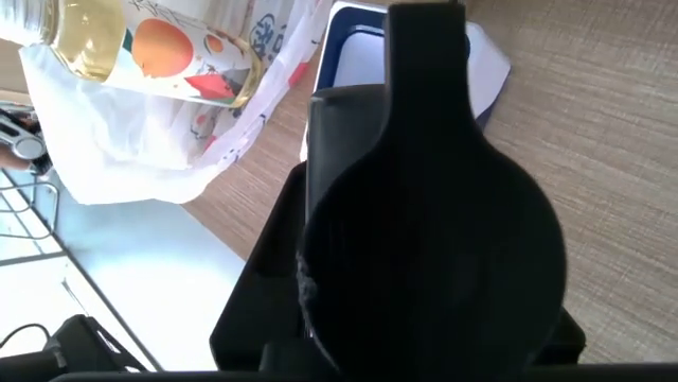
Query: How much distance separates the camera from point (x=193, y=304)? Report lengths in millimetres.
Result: Somewhere near 1641 mm.
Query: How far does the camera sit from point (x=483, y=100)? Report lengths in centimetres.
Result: The camera is 18.9 cm from point (x=483, y=100).
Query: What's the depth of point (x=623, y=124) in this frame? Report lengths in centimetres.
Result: Its depth is about 18.3 cm.
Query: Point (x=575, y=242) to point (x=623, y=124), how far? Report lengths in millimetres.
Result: Around 68 mm, point to point.
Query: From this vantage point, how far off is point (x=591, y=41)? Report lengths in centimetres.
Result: 19.1 cm, roughly.
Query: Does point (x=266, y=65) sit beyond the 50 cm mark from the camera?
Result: no
